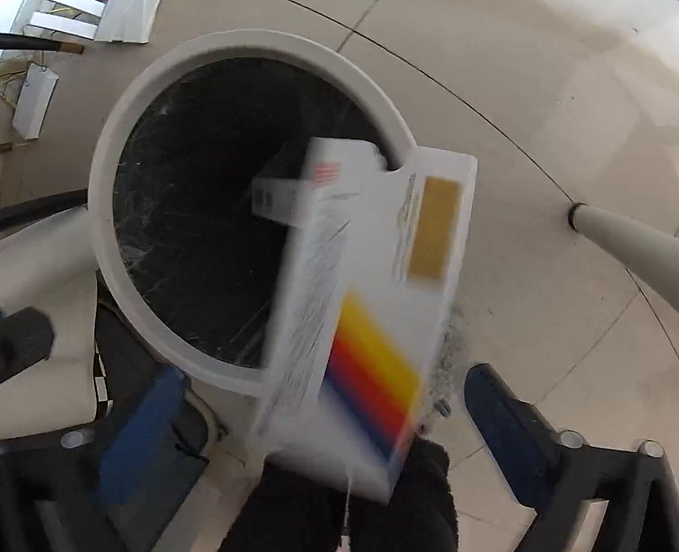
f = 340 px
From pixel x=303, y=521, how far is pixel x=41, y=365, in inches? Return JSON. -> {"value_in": 16.7}
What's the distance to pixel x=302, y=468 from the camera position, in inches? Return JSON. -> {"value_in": 17.3}
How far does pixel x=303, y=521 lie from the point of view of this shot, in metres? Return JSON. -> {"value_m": 0.359}
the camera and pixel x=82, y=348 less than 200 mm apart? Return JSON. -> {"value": false}
